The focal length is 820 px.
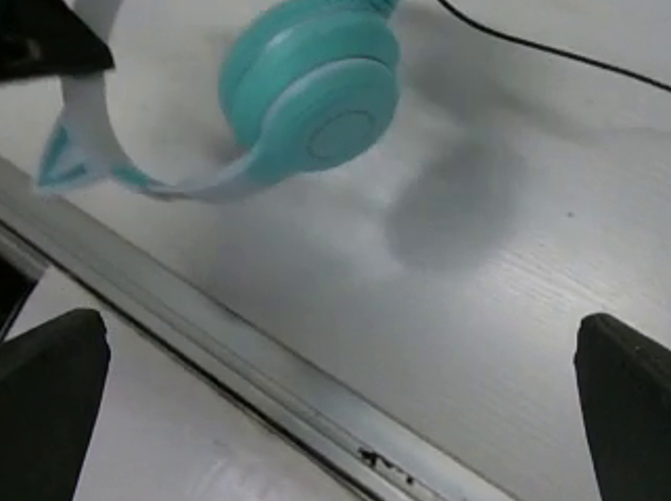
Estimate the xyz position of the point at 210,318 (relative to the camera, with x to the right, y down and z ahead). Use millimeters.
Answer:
(-76, 41, 505)

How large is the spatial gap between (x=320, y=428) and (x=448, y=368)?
8.0cm

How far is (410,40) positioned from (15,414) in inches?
16.17

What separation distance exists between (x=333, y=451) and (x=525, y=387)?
111 mm

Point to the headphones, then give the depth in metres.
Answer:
(312, 72), 0.331 metres

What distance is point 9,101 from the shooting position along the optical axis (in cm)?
64.1

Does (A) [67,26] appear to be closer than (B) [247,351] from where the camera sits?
Yes

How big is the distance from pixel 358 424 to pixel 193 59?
27.8 cm

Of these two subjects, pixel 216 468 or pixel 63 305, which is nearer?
pixel 216 468

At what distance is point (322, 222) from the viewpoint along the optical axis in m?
0.483

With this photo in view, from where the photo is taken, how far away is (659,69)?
0.413 m

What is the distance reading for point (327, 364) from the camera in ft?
1.509

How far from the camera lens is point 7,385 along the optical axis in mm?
112

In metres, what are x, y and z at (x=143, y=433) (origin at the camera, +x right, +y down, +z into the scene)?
(-0.115, 0.109, 0.499)

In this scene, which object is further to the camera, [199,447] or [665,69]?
[199,447]

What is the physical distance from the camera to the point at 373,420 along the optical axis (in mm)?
439

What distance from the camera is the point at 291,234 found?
19.35 inches

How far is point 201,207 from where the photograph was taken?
0.528 m

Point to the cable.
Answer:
(623, 72)
